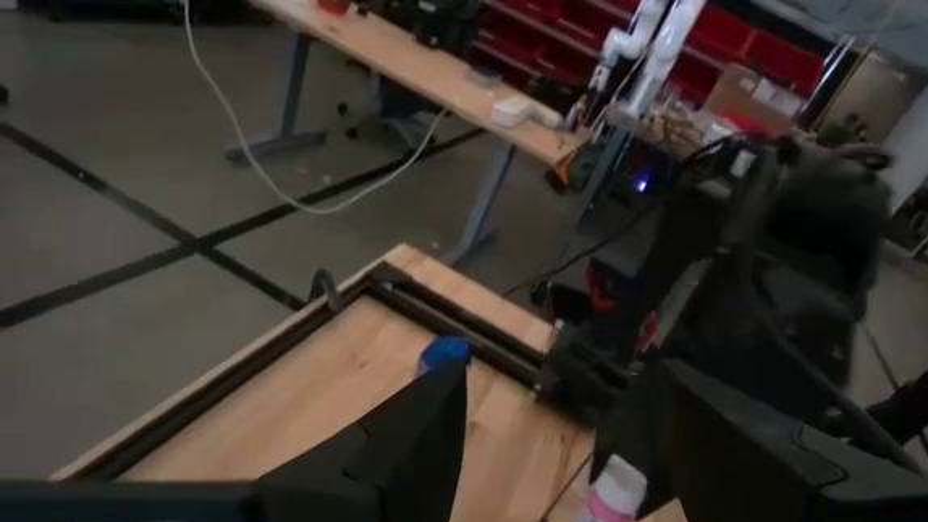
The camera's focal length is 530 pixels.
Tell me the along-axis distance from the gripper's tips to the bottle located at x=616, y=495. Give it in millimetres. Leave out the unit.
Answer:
217
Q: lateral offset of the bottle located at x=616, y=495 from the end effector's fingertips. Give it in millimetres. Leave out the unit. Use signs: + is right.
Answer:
60
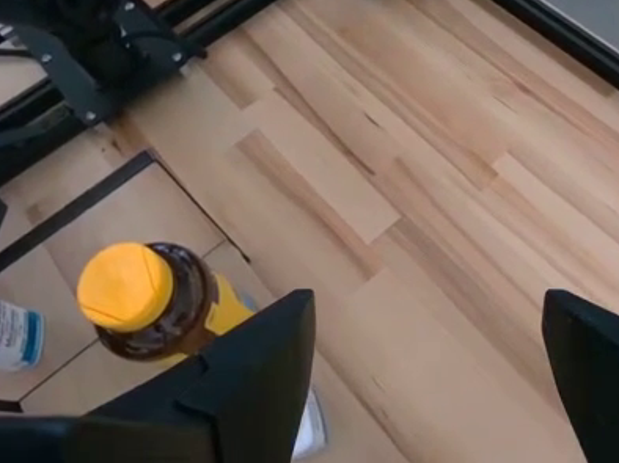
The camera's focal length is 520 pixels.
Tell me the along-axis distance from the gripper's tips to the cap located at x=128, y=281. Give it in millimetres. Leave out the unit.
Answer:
150
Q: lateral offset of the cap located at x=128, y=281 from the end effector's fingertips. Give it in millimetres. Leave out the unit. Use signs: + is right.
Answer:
-151
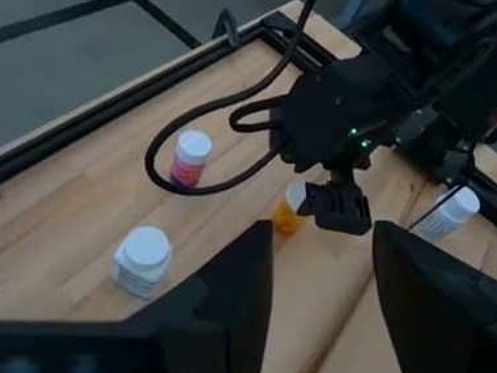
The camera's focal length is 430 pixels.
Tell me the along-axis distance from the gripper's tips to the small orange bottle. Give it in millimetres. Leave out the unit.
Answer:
393
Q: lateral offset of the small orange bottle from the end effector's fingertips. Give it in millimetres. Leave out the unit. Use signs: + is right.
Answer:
-13
